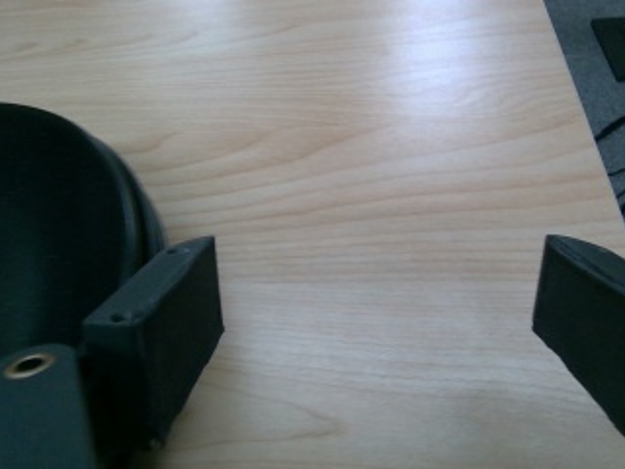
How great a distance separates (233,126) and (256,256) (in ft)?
0.27

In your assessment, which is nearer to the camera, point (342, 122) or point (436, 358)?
point (436, 358)

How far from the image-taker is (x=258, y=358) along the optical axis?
148mm

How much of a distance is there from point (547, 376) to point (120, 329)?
0.12 meters

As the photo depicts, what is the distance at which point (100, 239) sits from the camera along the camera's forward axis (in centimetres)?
14.2

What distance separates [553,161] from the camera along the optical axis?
0.17 m

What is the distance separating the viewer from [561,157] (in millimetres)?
173

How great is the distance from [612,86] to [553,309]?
1.38 meters

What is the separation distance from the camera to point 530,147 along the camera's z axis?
0.589 ft

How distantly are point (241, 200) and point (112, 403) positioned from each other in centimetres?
12.7

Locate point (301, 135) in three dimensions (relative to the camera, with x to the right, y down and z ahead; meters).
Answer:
(-0.005, -0.048, 0.208)

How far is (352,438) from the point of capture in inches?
5.02

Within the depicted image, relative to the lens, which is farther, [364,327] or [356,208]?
[356,208]

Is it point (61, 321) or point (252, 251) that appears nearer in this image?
point (61, 321)

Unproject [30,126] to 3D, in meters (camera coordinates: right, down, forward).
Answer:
(-0.103, -0.040, 0.162)

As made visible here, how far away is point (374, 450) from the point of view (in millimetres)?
125

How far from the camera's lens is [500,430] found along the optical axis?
121 millimetres
